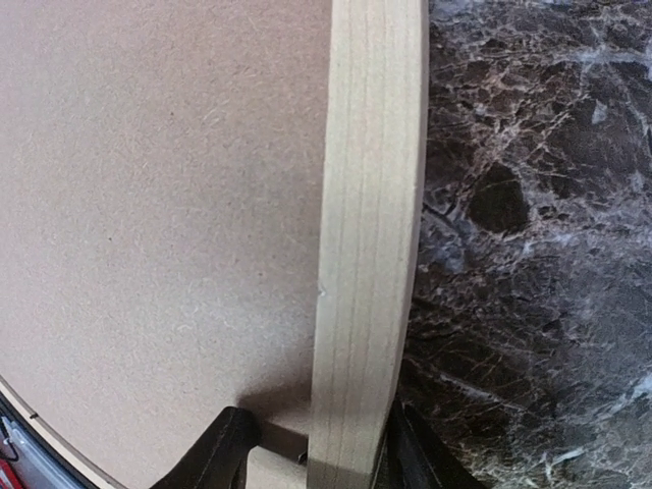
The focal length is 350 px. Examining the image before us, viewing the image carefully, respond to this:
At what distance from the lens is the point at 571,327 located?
0.247 feet

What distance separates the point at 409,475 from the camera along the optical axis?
0.072 metres

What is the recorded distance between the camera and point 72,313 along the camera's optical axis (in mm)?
120

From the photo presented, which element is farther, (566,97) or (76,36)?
(76,36)

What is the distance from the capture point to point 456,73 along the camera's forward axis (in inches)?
2.97

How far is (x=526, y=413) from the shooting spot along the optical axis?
83 millimetres

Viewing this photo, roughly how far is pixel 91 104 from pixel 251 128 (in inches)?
2.68

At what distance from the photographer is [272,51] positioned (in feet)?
0.236

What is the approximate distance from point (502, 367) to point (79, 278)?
148mm

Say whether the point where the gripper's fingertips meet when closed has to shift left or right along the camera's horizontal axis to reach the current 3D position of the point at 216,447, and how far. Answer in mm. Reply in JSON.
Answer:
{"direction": "left", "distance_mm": 24}

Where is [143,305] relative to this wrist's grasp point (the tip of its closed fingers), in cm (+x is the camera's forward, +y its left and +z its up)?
(0.7, 5.6, 3.3)

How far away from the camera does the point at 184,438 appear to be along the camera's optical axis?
10.9 cm

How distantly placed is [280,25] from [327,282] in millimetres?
60

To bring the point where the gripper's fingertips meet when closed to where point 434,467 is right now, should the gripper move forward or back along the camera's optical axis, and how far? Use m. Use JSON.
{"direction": "back", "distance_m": 0.033}

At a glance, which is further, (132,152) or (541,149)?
(132,152)

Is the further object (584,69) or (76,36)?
(76,36)

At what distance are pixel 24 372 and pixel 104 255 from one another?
0.522 feet

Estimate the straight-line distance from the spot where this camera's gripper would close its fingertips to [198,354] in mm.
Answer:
41

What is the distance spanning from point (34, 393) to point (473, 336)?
258mm

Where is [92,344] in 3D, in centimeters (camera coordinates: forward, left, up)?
(11.9, 9.2, -4.1)

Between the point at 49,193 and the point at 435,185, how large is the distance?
143 millimetres

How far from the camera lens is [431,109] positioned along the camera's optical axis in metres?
0.080

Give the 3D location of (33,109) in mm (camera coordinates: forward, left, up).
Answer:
(113, 128, 61)

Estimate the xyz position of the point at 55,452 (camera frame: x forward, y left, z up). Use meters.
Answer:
(0.238, 0.263, -0.209)

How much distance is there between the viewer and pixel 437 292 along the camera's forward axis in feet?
0.287
